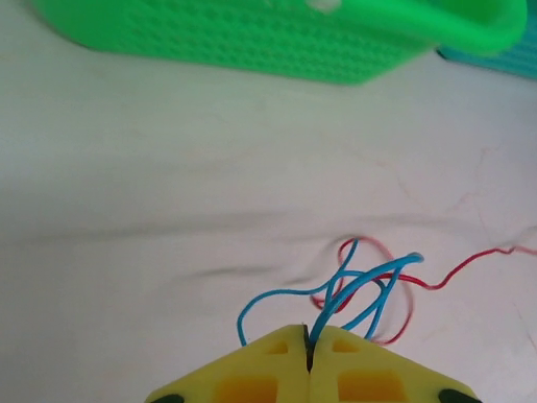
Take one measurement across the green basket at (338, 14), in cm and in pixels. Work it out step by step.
Real span ≈ 22.6 cm
Opposite edges: (42, 14), (526, 14)
Apparent span = 526 - 42 = 484 px
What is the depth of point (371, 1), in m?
0.140
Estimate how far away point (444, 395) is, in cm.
6.3
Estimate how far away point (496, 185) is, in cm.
32.2
